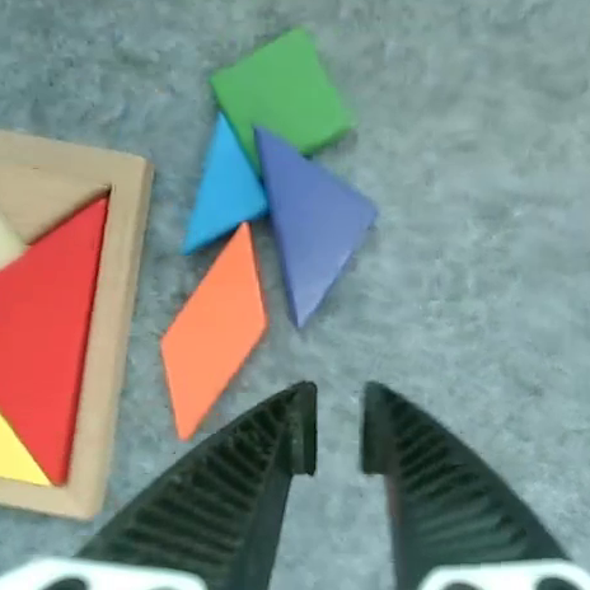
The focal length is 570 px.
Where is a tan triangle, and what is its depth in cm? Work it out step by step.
Position in the image: (34, 198)
Endpoints: (24, 240), (39, 169)
Apparent size = sqrt((39 - 24)**2 + (240 - 169)**2) = 73 px
Actual size ~ 2.3 cm
Depth = focal length * actual size / apparent size = 570 * 2.3 / 73 = 18.0 cm
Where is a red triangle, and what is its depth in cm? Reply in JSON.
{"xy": [17, 328], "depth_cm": 18.6}
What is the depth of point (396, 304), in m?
0.20
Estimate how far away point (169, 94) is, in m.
0.19
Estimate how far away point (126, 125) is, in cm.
19.2
